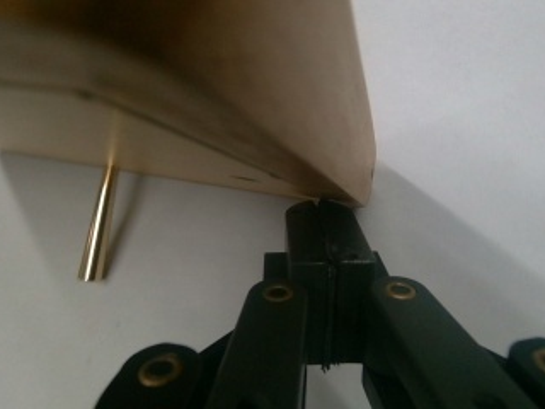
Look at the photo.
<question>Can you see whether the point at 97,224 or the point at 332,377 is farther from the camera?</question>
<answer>The point at 97,224</answer>
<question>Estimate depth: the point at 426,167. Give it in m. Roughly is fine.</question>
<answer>Approx. 0.13 m</answer>
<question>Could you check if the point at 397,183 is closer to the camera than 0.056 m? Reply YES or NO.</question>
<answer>NO</answer>
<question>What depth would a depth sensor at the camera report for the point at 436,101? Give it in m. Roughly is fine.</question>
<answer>Approx. 0.14 m</answer>
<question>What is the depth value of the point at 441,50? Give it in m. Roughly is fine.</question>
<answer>Approx. 0.15 m</answer>
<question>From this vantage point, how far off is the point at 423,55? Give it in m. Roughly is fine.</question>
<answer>Approx. 0.15 m</answer>
